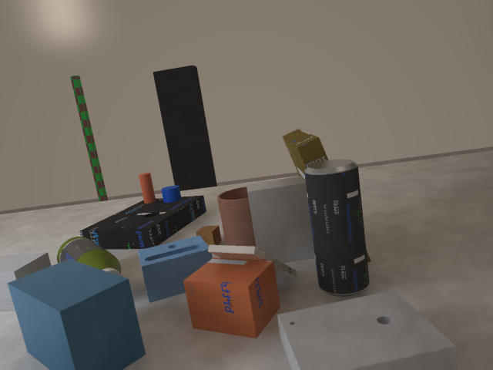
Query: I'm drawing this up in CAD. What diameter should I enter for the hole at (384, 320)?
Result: approx. 1.1 centimetres
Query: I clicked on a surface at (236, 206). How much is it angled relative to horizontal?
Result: approx. 90°
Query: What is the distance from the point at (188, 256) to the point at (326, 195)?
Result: approx. 18.2 centimetres
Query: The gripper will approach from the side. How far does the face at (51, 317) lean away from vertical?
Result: approx. 0°
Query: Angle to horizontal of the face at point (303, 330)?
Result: approx. 0°
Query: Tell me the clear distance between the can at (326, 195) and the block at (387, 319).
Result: approx. 4.6 centimetres
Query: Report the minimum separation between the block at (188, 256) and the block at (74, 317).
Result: approx. 6.2 centimetres
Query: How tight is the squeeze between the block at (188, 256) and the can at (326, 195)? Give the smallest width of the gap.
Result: approx. 12.4 centimetres
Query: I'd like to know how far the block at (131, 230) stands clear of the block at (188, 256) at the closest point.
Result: approx. 13.3 centimetres
